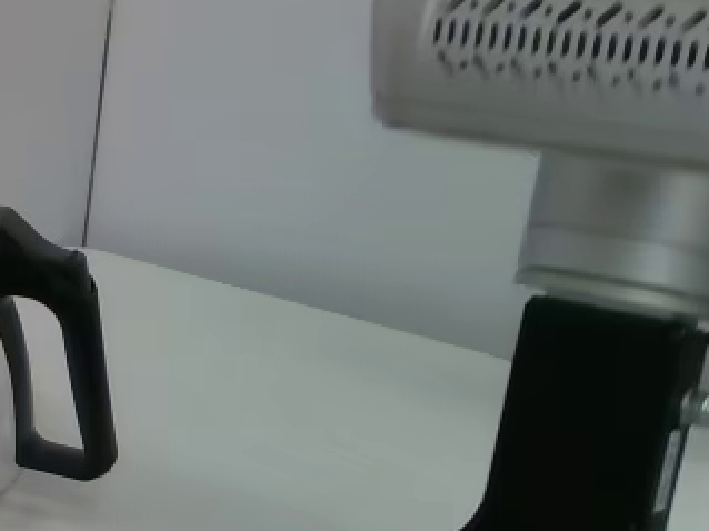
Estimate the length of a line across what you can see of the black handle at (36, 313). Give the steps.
Actual size ≈ 11.4 cm
Opposite edges: (3, 208), (90, 479)
Size in pixels = √((90 − 3)² + (479 − 208)²) = 285 px
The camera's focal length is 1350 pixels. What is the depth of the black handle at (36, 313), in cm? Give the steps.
Distance = focal length × actual size ÷ size in pixels = 1350 × 11.4 ÷ 285 = 54.0 cm
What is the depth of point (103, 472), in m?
0.551
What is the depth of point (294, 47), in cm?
85.9
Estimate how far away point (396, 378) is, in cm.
78.3
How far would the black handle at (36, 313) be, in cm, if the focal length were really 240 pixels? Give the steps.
Distance = focal length × actual size ÷ size in pixels = 240 × 11.4 ÷ 285 = 9.6 cm
